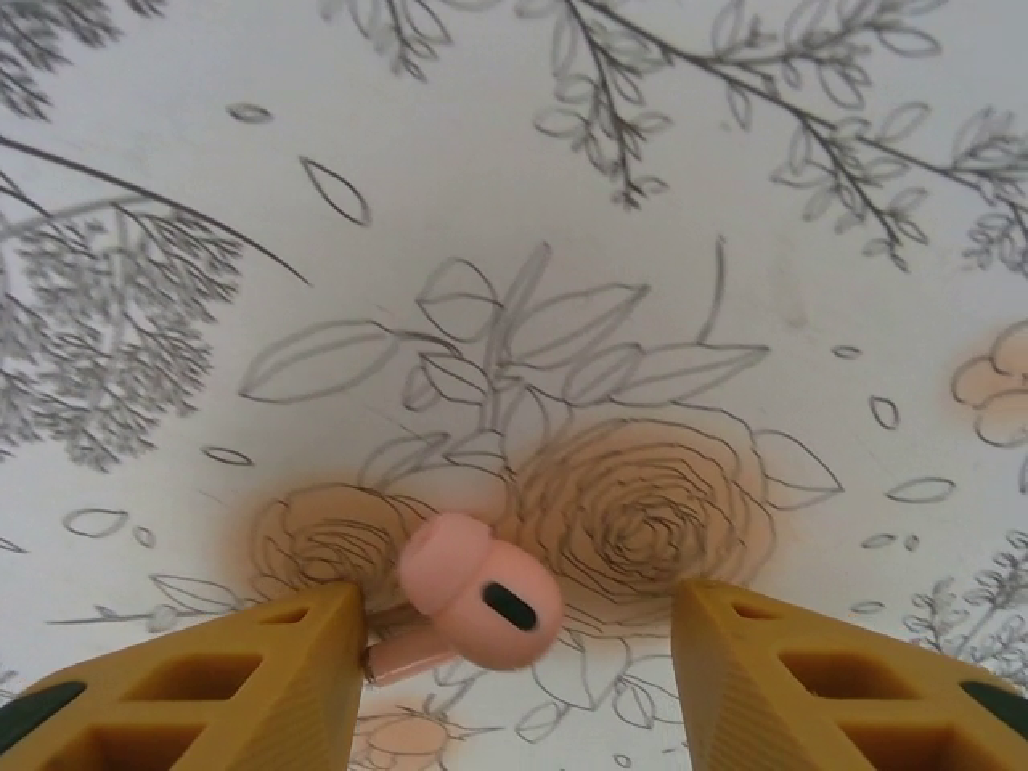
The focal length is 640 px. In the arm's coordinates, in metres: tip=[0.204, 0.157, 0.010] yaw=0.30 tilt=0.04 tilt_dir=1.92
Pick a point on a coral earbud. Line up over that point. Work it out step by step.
Coral earbud: pixel (479, 596)
Going straight down, the gripper lands at: (519, 614)
Gap right in the image ≈ -0.005 m
Gap up in the image ≈ 0.012 m
Image right, in the arm's axes = (cos(yaw), sin(yaw)) = (cos(0.30), sin(0.30)) = (0.955, 0.296)
Image up, in the arm's axes = (-sin(yaw), cos(yaw)) = (-0.296, 0.955)
Move = gap right * image right + gap up * image up = -0.005 * (0.955, 0.296) + 0.012 * (-0.296, 0.955) = (-0.008, 0.010) m
Target = tip + move = (0.204, 0.157) + (-0.008, 0.010) = (0.196, 0.167) m
Length of the move = sqrt((-0.008)^2 + 0.010^2) = 0.013 m
Lined up to begin with (within 0.02 m)? 0.013 < 0.02, so yes
